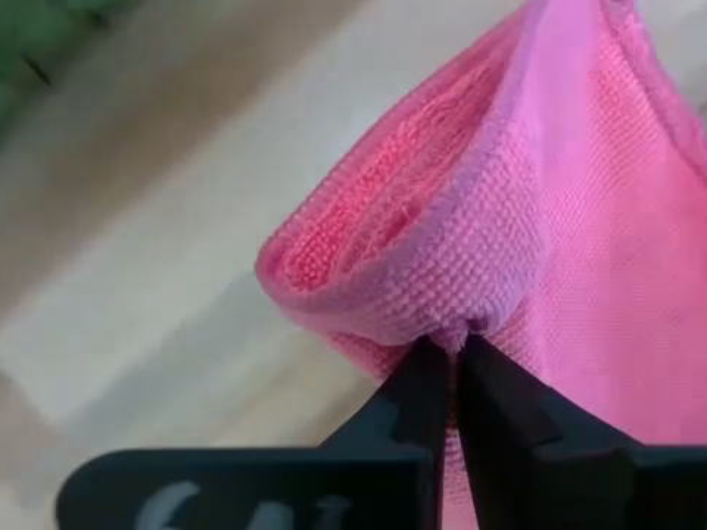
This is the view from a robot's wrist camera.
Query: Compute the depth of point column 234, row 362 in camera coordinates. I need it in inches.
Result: 6.9 inches, roughly.
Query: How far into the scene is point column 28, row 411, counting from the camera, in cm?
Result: Approximately 18.7 centimetres.
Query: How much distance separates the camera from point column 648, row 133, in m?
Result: About 0.142 metres from the camera.
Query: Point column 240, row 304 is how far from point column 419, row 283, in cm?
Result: I'd say 9.8 centimetres.
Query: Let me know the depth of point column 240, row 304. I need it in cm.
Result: 17.3 centimetres from the camera.
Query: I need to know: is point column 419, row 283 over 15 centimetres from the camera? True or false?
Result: False
